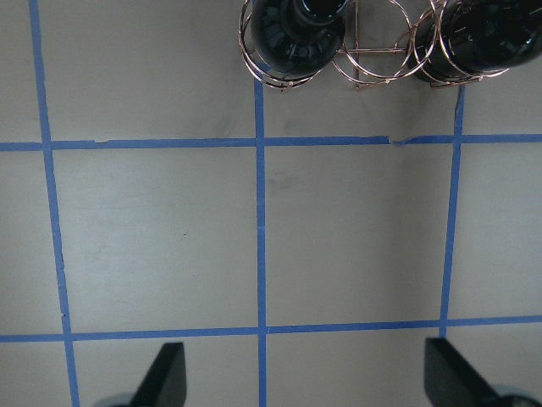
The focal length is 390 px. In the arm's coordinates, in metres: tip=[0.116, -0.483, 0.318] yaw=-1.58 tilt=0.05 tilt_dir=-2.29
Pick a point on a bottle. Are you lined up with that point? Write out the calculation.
Bottle: at (298, 34)
Spot straight below the gripper: (272, 218)
Error right in the picture ≈ 0.012 m
Error up in the picture ≈ 0.157 m
Picture right, in the arm's axes = (cos(yaw), sin(yaw)) = (cos(-1.58), sin(-1.58)) = (-0.009, -1.000)
Picture up, in the arm's axes = (-sin(yaw), cos(yaw)) = (1.000, -0.009)
Move = error right × picture right + error up × picture up = 0.012 × (-0.009, -1.000) + 0.157 × (1.000, -0.009) = (0.157, -0.013) m
Goal = tip + move = (0.116, -0.483) + (0.157, -0.013) = (0.273, -0.496) m
Length of the move = √(0.157² + (-0.013)²) = 0.158 m
Lined up (within 0.02 m)? 0.158 ≥ 0.02, so no
